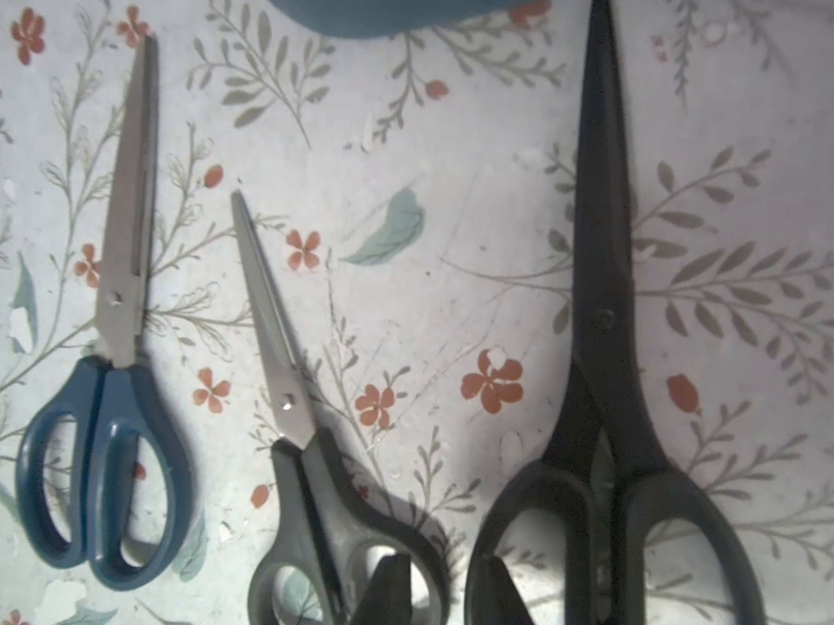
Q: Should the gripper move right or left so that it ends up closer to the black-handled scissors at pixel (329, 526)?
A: Left.
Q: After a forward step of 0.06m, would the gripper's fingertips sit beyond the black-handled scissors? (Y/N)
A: Y.
